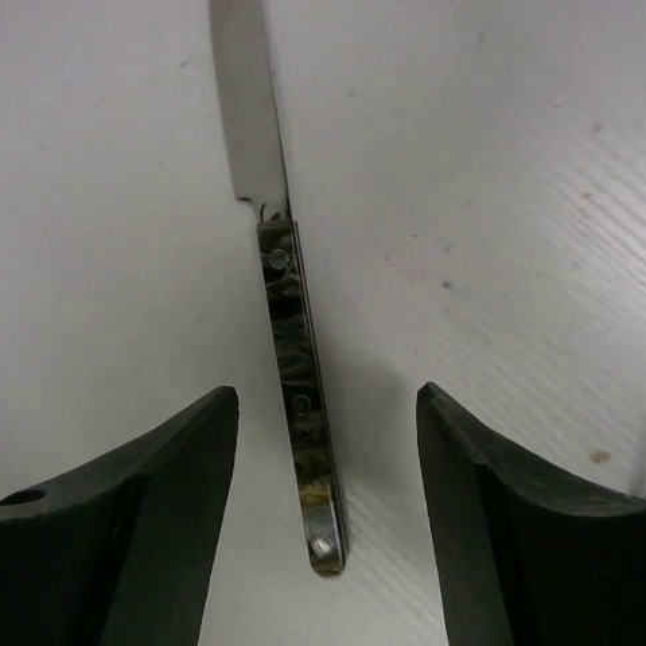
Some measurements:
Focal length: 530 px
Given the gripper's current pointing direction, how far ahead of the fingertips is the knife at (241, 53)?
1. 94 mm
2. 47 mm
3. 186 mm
1
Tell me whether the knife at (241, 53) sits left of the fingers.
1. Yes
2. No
1
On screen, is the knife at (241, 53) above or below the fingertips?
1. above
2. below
1
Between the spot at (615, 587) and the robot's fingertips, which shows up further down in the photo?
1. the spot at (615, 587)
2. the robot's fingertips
1
